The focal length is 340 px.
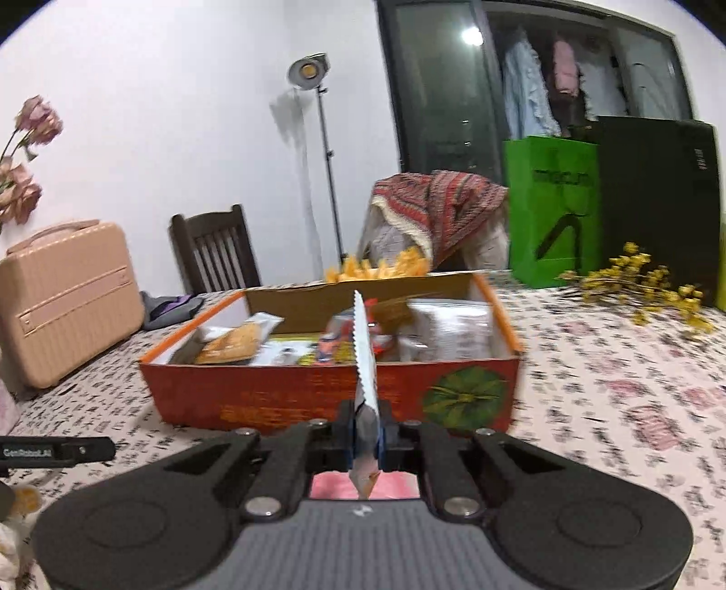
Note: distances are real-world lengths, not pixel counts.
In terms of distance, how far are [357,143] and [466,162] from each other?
68.0 cm

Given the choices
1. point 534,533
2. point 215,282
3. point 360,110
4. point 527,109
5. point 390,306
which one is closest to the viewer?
point 534,533

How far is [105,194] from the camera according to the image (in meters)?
0.620

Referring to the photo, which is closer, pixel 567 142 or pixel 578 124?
pixel 567 142

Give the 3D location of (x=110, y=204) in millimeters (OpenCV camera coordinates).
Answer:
(-652, -316, 643)

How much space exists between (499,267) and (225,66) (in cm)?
145.2

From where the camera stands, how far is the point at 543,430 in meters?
0.230

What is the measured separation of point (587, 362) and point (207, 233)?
1099 millimetres

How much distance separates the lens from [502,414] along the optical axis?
0.223m

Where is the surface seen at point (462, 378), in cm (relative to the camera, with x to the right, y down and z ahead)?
(6.5, 3.4, 21.5)

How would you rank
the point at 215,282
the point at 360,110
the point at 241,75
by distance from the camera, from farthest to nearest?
1. the point at 360,110
2. the point at 241,75
3. the point at 215,282

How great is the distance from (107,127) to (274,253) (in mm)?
1054

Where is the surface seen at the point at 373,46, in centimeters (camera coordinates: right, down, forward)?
(5.5, -169.8, 151.1)

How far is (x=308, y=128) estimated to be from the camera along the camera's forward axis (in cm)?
162.8

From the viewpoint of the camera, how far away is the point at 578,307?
441 mm

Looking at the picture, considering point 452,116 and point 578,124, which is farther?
point 578,124

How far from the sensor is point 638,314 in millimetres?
369

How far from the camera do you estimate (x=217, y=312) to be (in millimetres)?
406

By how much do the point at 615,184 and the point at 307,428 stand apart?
64.9 centimetres

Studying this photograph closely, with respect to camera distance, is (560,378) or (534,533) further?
(560,378)

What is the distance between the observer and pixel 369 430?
10.7cm

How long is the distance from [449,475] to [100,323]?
657 millimetres

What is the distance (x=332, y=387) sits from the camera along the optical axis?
0.234 meters
